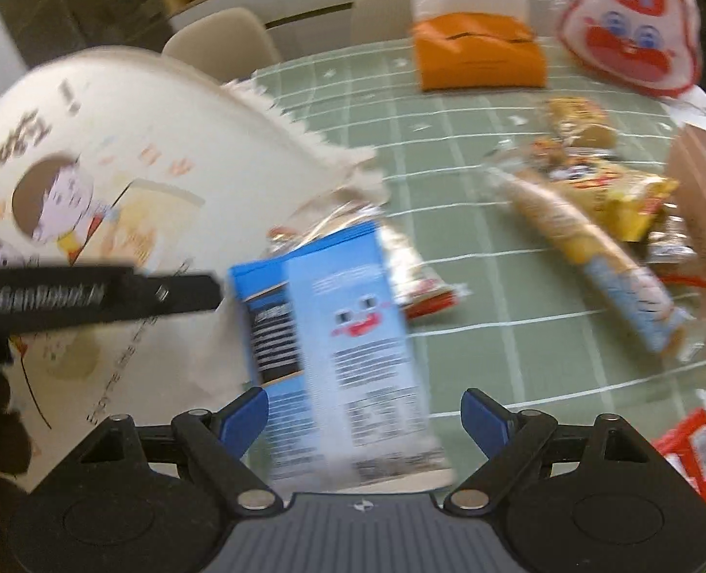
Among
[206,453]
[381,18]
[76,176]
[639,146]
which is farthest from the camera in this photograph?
[381,18]

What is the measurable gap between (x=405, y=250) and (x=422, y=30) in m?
0.29

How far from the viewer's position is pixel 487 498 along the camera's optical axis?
53mm

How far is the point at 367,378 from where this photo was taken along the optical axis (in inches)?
6.64

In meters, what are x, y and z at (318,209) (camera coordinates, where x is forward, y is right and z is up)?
(0.268, -0.026, 0.058)

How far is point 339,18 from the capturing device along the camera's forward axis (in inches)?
37.75

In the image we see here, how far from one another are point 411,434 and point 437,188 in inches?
7.36

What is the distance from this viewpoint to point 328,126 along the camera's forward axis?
36.1 centimetres

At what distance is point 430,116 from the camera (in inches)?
13.12

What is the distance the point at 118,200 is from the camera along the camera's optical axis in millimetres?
182

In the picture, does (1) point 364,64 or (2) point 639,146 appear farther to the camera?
(1) point 364,64

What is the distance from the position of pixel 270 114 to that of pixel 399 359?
37.2 cm

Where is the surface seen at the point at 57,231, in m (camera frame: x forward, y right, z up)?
(0.157, -0.172, 0.035)

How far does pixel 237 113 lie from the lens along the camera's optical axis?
23.1cm

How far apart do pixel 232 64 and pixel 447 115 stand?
0.96 m

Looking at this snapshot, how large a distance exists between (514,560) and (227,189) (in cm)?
24.1

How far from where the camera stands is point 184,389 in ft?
0.65

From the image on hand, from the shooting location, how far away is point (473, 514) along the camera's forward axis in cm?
5.0

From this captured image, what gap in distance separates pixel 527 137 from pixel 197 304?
30.5cm

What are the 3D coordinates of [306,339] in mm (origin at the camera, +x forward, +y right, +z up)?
(182, -24, -27)

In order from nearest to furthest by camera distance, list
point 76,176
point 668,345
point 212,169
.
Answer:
1. point 668,345
2. point 76,176
3. point 212,169

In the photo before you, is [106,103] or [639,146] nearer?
[106,103]

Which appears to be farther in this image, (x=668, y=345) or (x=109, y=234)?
(x=109, y=234)
